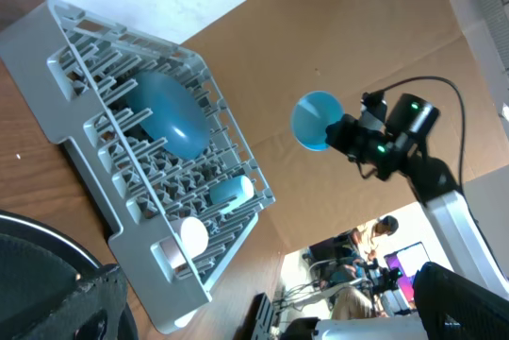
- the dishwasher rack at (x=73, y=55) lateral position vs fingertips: Left: 9.9 in
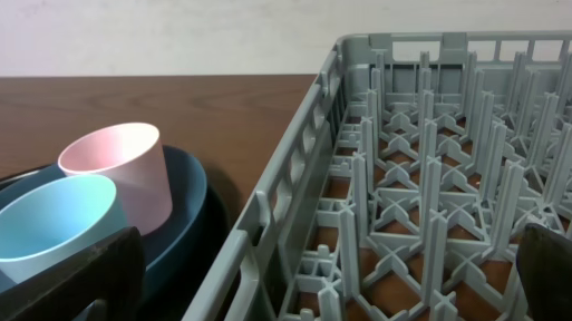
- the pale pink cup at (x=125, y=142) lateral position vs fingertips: Left: 7.4 in
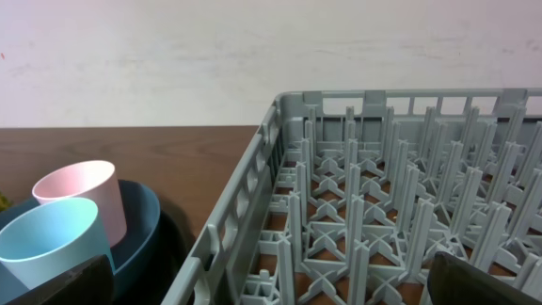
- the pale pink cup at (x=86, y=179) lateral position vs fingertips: Left: 7.9 in
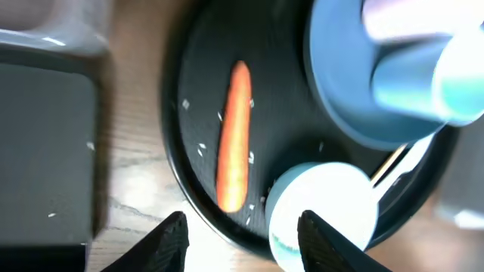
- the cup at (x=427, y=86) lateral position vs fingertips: Right: 6.0 in
